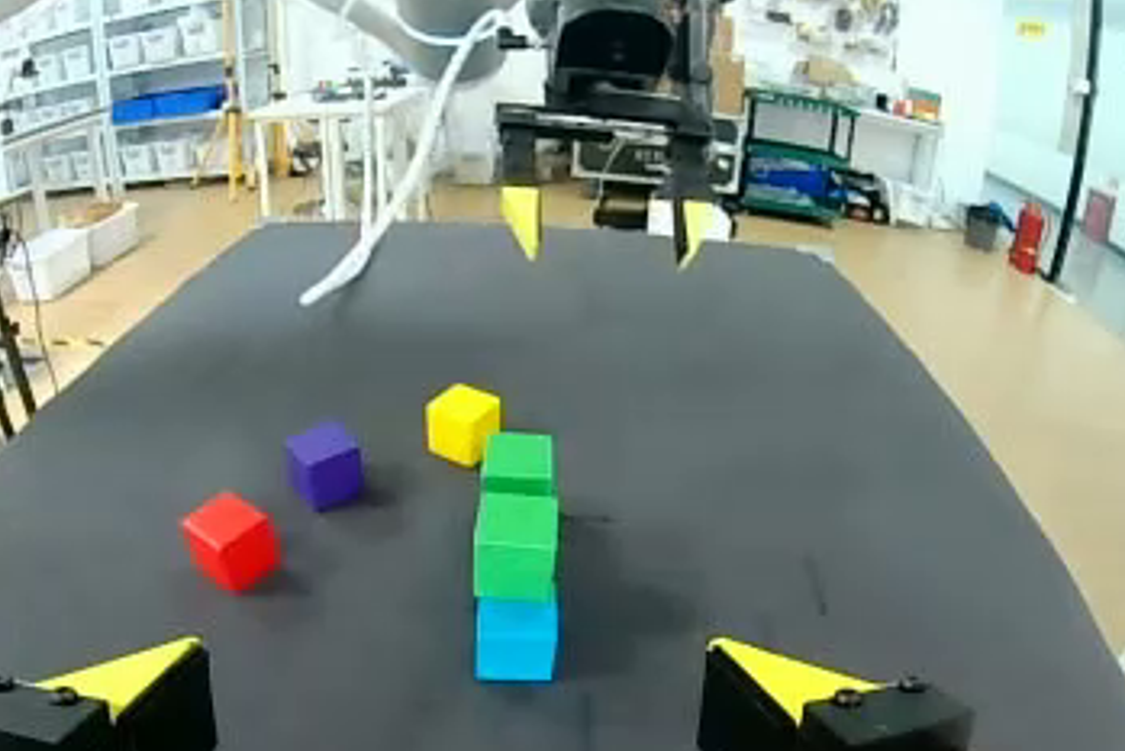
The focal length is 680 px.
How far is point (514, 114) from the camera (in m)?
0.390
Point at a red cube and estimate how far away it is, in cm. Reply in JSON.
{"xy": [227, 533], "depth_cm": 28.4}
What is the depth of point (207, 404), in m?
0.431
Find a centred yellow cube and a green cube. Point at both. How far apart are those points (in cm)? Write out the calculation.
Centred yellow cube: pixel (465, 417), depth ≈ 36.9 cm
Green cube: pixel (514, 523), depth ≈ 25.0 cm
Gap across the image ≈ 4.3 cm
Depth gap = 36.9 - 25.0 = 11.9 cm
Total distance = sqrt(gap across the image^2 + depth gap^2) = sqrt(4.3^2 + 11.9^2) = 12.7 cm
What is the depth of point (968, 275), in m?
3.054
